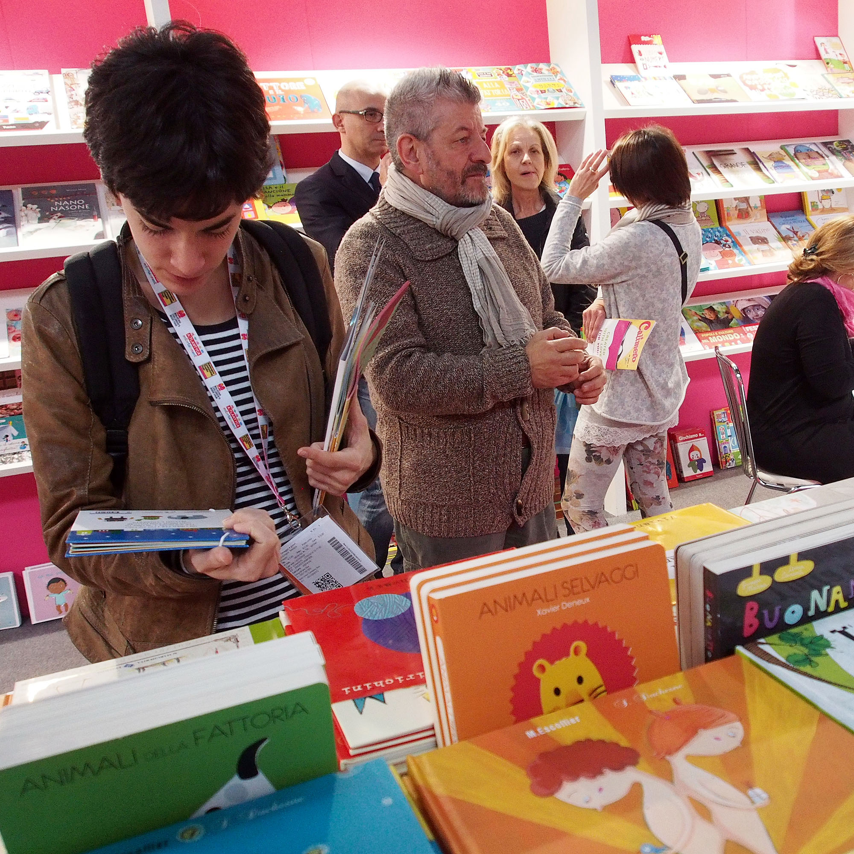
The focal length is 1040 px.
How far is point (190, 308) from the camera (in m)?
1.413
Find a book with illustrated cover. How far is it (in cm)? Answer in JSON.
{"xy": [6, 100], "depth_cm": 294.3}
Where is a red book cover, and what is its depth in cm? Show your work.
Pixel: (363, 635)
Edge pixels: (307, 595), (425, 681)
Apparent size = √((425 - 307)² + (681 - 595)²) = 146 px
True size ≈ 17.1 cm
Depth = focal length · true size / apparent size = 1040 · 17.1 / 146 = 121.8 cm
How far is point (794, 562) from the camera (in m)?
1.042
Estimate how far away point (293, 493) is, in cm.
148.1
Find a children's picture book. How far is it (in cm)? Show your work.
Pixel: (149, 531)
Edge pixels: (66, 535), (247, 534)
Apparent size = √((247 - 66)² + (535 - 534)²) = 181 px
True size ≈ 20.7 cm
Depth = focal length · true size / apparent size = 1040 · 20.7 / 181 = 118.9 cm
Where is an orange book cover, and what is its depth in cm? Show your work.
Pixel: (553, 635)
Edge pixels: (440, 679), (668, 594)
Apparent size = √((668 - 440)² + (679 - 594)²) = 243 px
True size ≈ 22.8 cm
Depth = focal length · true size / apparent size = 1040 · 22.8 / 243 = 97.6 cm
